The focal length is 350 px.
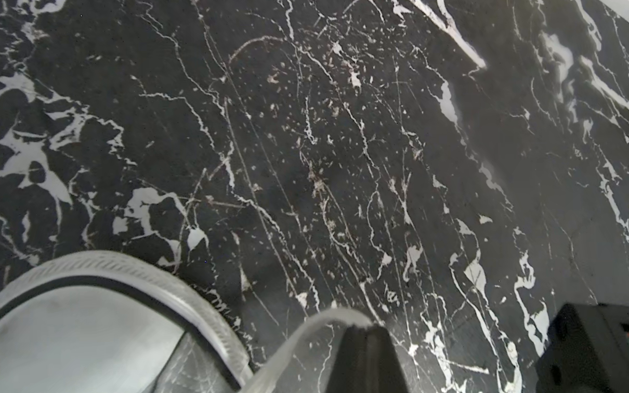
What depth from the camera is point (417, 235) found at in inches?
8.55

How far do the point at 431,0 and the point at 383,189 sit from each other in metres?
0.135

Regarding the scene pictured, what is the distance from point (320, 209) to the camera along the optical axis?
0.206m

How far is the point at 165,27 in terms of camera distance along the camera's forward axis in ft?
0.633

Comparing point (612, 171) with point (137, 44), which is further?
point (612, 171)

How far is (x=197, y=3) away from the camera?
0.196 m

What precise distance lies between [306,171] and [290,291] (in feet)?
0.202

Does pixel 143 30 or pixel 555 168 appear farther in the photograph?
pixel 555 168

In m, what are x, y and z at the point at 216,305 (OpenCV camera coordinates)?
(-0.047, 0.049, 0.193)

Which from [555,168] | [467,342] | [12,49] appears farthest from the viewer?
[555,168]

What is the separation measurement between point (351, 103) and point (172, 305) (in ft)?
0.440

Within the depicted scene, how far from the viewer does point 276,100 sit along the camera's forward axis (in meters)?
0.203

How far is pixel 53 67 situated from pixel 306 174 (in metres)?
0.131

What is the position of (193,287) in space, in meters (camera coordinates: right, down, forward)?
(-0.057, 0.040, 0.192)

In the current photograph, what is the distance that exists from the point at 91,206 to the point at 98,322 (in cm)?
6.0

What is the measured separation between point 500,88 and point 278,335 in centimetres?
21.4

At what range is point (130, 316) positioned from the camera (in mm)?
150

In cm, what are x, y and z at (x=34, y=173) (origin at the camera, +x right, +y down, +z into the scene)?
(-12.4, -1.1, 18.0)

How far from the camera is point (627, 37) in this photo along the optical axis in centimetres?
26.8

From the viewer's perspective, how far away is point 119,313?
0.150 metres

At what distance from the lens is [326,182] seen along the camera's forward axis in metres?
0.207

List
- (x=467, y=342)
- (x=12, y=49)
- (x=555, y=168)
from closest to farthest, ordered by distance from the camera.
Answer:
1. (x=12, y=49)
2. (x=467, y=342)
3. (x=555, y=168)

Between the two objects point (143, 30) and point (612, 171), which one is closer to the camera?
point (143, 30)
